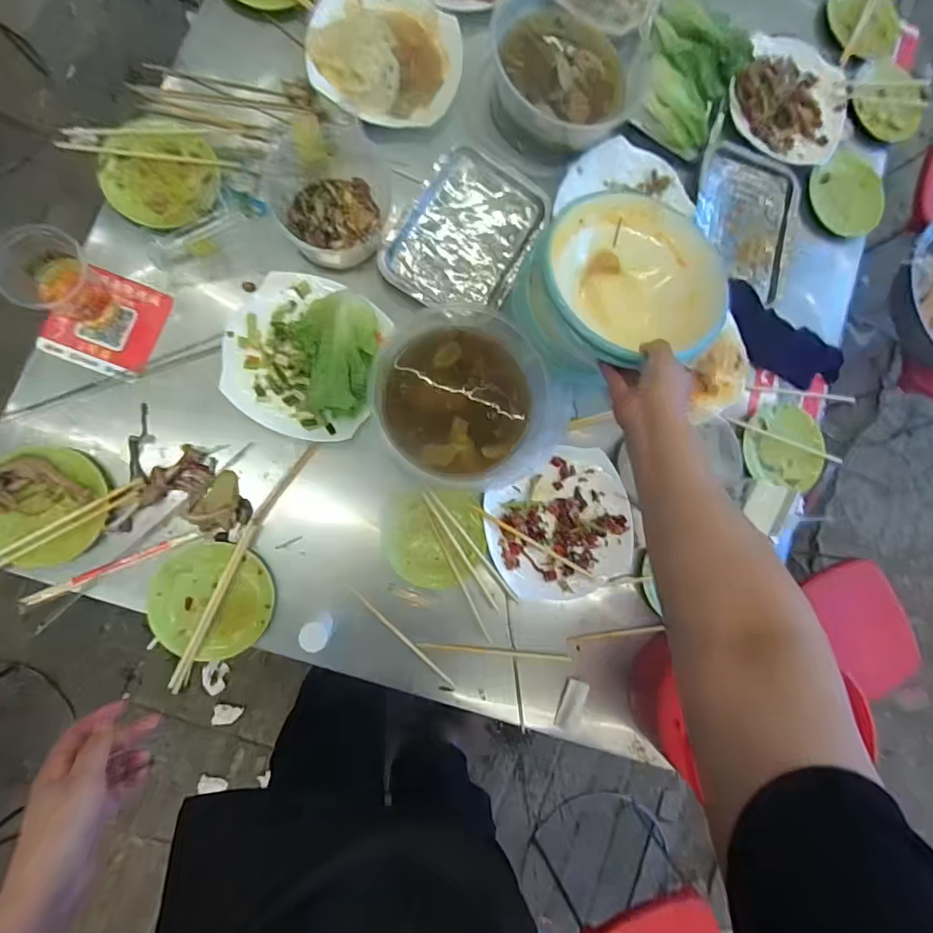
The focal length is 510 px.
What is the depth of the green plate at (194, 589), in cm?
67.5
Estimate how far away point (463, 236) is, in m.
0.762
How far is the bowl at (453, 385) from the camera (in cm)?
70.6
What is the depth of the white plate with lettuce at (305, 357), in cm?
69.5
